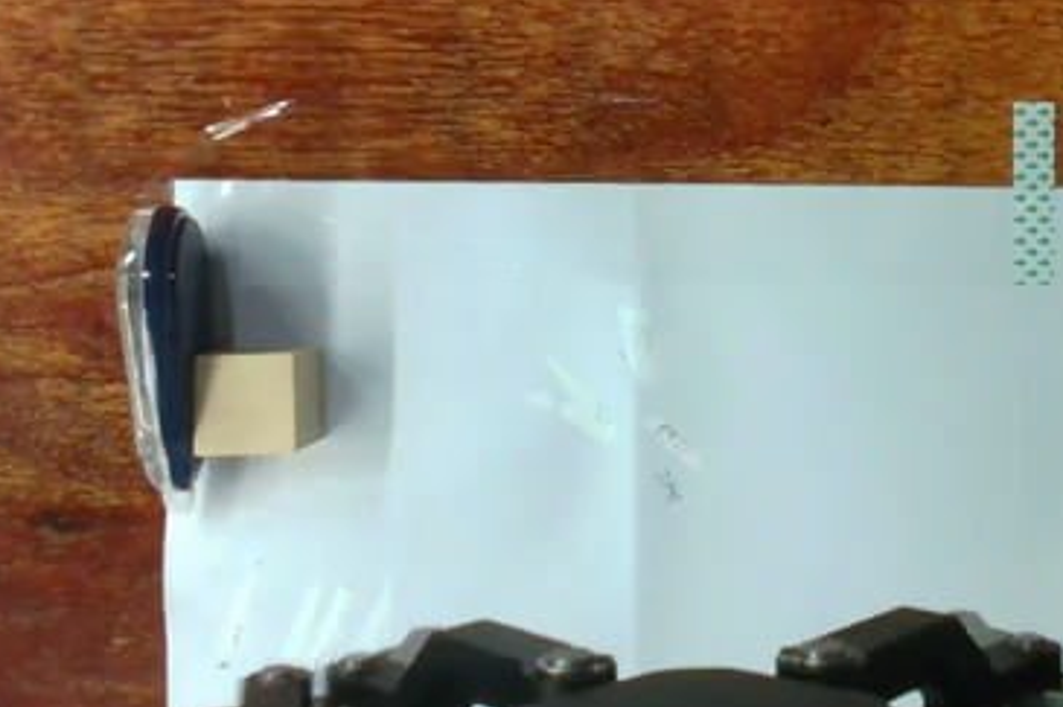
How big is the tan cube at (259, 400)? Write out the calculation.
Physical span: about 3.0 cm
Opposite edges: (259, 353), (259, 455)
Span in the image = 455 - 353 = 102 px
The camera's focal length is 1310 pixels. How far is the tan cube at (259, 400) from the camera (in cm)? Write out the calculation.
Distance from the camera = focal length * physical span / span in the image = 1310 * 3.0 / 102 = 38.5 cm
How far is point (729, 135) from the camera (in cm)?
42.6
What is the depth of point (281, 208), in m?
0.423
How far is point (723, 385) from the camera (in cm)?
42.5
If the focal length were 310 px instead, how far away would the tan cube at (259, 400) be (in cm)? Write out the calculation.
Distance from the camera = focal length * physical span / span in the image = 310 * 3.0 / 102 = 9.1 cm
